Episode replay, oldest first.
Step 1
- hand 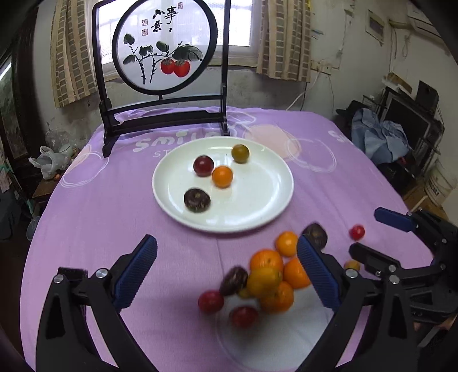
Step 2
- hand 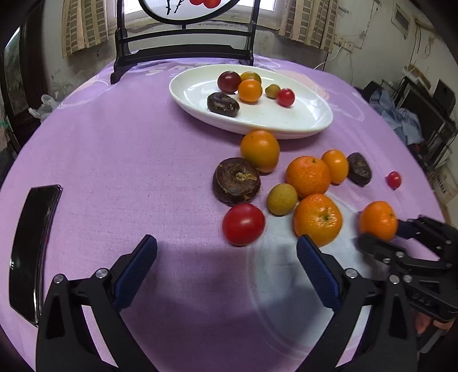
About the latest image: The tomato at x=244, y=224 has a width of 3.2 centimetres.
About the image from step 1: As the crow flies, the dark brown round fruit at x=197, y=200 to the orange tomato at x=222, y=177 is 6.3 centimetres.
